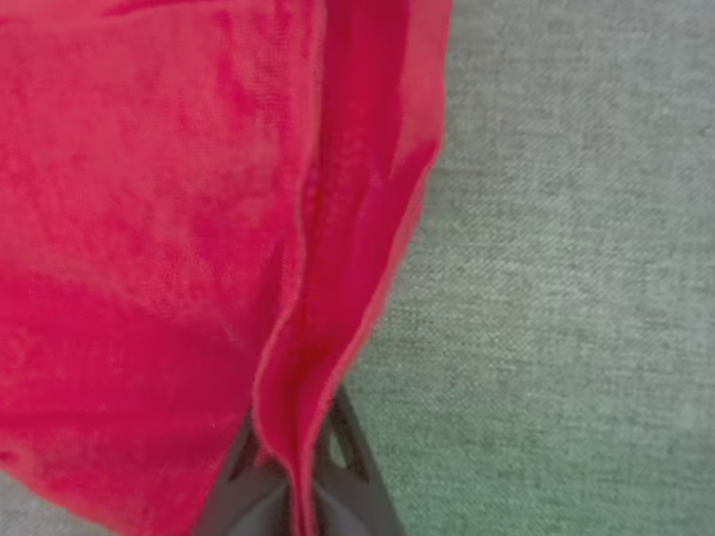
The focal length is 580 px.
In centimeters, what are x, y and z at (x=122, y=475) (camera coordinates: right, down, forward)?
(-4.3, 3.8, 10.0)

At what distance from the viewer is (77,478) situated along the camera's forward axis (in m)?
0.100

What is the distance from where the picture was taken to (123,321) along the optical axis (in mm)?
104

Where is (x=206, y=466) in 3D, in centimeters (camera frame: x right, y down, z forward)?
(-2.7, 3.6, 10.0)

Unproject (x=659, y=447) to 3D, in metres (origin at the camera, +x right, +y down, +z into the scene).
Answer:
(0.052, 0.031, 0.103)

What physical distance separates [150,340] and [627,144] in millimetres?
92

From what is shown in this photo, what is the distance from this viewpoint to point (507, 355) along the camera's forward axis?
105 mm

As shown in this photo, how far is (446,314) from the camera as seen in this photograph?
106 mm

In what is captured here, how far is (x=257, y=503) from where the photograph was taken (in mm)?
71

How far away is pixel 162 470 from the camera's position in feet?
0.328

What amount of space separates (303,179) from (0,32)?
0.222 ft

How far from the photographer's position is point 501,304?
0.107 metres

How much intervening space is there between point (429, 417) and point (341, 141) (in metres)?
0.052

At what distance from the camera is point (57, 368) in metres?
0.104

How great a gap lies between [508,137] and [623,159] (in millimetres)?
20

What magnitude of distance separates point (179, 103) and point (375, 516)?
0.266 ft

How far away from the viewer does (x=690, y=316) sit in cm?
10.6

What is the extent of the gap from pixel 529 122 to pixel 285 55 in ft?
0.149
